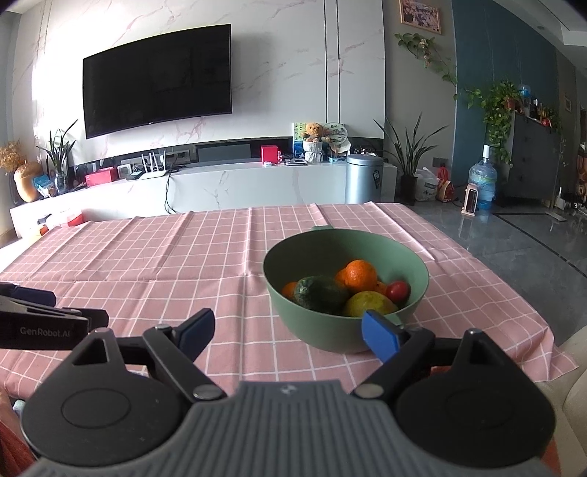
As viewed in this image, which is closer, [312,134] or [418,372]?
[418,372]

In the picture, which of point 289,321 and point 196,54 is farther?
point 196,54

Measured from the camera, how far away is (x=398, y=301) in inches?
12.76

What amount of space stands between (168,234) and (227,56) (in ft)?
5.228

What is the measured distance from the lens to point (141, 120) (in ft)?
5.379

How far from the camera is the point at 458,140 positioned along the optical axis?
209.3 centimetres

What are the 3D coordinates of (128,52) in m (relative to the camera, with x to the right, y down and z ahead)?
(-1.173, -1.421, 1.373)

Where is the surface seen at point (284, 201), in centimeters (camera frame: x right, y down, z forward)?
(-3.3, -31.8, 191.6)

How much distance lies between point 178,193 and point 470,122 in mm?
2644

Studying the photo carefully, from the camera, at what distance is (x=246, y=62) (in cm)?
165.1

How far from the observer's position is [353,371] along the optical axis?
0.268m

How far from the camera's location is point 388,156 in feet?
6.876

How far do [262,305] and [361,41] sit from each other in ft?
7.207

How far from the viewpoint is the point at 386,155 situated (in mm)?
2099

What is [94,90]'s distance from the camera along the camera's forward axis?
1440 mm

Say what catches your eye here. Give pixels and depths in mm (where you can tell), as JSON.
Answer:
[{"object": "pink checked tablecloth", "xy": [147, 264], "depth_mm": 472}, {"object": "wall TV", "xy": [158, 81], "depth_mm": 1531}, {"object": "yellow-green fruit", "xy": [369, 303]}, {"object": "metal bin", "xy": [363, 180], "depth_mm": 1663}, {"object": "dark green avocado", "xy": [323, 295], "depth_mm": 257}, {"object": "small red fruit", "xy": [398, 291], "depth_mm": 323}]

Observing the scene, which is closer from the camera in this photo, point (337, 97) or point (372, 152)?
point (337, 97)

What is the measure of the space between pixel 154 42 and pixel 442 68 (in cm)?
235.8
